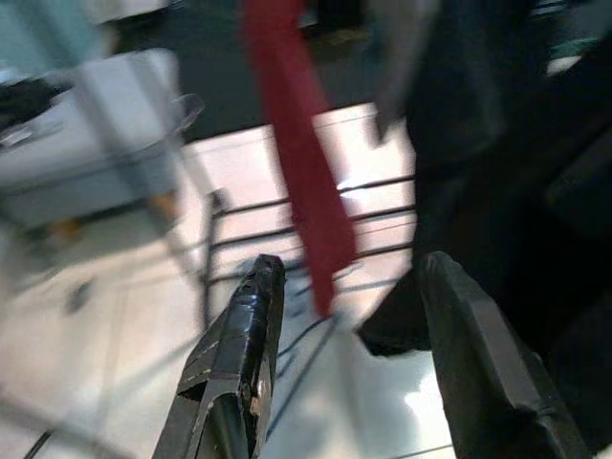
If I drew a straight line from the point at column 235, row 394 to the point at column 480, row 381, how long would it be?
A. 4 cm
B. 3 cm
Answer: A
the point at column 443, row 350 further than 20 cm from cam
A. Yes
B. No
Answer: B
The point at column 512, row 336 from the point at column 22, row 131, distance?
A. 110 cm
B. 217 cm
Answer: A
I'd like the distance from the camera to the point at column 22, row 131.
A. 145 cm
B. 89 cm
C. 54 cm
Answer: B
Give me the depth of the point at column 195, row 383.
A. 11 cm
B. 7 cm
Answer: B
Quick one: depth of the point at column 512, row 336?
A. 3 cm
B. 7 cm
Answer: B
how far the point at column 195, row 383 from the point at column 443, row 350
A. 15 cm
B. 26 cm
C. 5 cm
D. 9 cm
Answer: C
For this image, determine the depth of the point at column 529, row 406.
A. 6 cm
B. 9 cm
Answer: A
